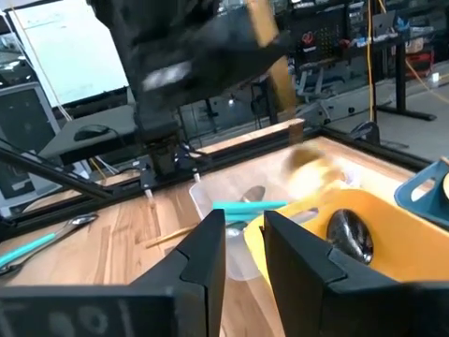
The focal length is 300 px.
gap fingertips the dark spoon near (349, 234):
24.2 cm
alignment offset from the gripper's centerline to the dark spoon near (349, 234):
12.3 cm right / 11.8 cm down
